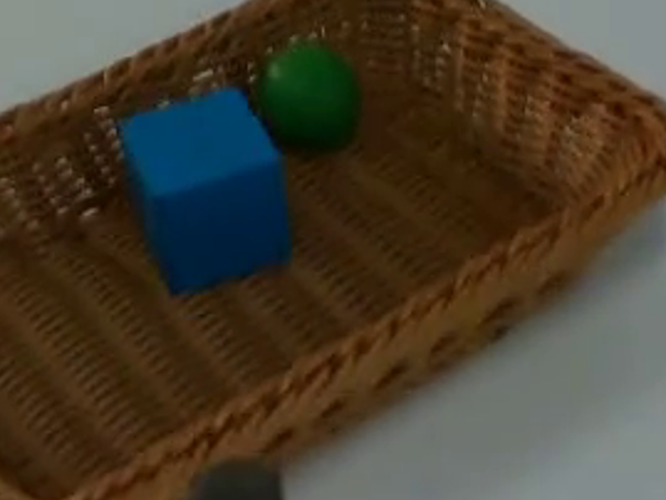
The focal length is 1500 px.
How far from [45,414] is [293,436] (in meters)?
0.095

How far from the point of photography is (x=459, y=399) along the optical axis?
546mm

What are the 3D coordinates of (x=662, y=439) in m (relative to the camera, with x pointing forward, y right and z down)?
(0.536, 0.112, 0.064)

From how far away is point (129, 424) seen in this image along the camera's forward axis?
0.524 meters

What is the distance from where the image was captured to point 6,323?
0.556m

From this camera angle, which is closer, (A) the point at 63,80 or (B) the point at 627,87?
(B) the point at 627,87

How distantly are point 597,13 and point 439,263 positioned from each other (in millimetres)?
194

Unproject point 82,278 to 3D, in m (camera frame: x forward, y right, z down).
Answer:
(0.574, -0.096, 0.011)

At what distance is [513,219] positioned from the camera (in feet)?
1.973

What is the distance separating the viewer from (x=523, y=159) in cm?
61.3

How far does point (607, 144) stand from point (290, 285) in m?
0.131

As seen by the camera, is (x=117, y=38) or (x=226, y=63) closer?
(x=226, y=63)

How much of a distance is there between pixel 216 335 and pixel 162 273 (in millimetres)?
38

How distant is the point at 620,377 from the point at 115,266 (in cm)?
19.1

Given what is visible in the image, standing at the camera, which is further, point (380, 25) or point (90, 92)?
point (380, 25)

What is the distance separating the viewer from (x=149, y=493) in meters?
0.445

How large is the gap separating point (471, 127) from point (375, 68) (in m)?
0.055

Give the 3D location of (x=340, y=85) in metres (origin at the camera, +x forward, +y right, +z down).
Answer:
(0.611, 0.003, -0.067)

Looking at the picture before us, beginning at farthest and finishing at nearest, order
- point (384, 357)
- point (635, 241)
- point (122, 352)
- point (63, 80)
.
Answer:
point (63, 80)
point (635, 241)
point (122, 352)
point (384, 357)

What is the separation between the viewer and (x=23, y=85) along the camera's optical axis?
0.672m

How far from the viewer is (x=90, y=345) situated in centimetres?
54.9

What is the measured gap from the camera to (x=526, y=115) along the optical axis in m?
0.605

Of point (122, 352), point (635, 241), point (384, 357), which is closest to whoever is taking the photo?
point (384, 357)
